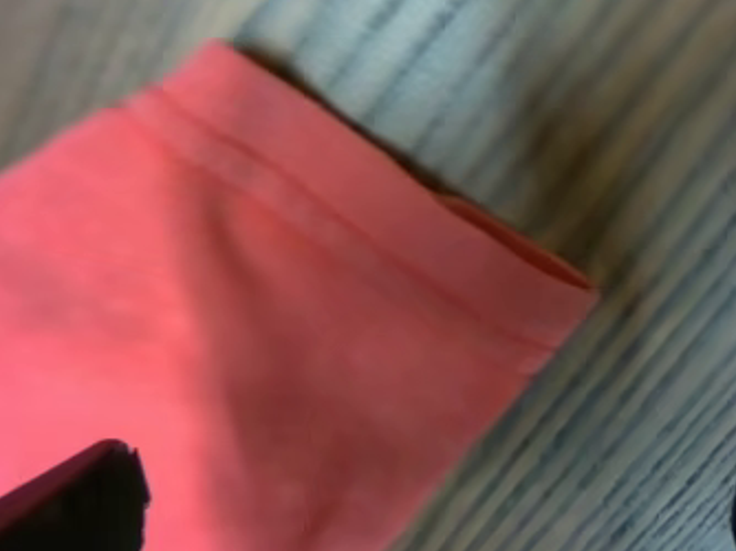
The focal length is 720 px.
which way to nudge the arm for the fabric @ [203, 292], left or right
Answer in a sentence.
In this image, the fabric @ [203, 292] sits on the gripper's left.
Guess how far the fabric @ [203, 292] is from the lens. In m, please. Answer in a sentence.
From the lens, the fabric @ [203, 292] is about 0.132 m away.
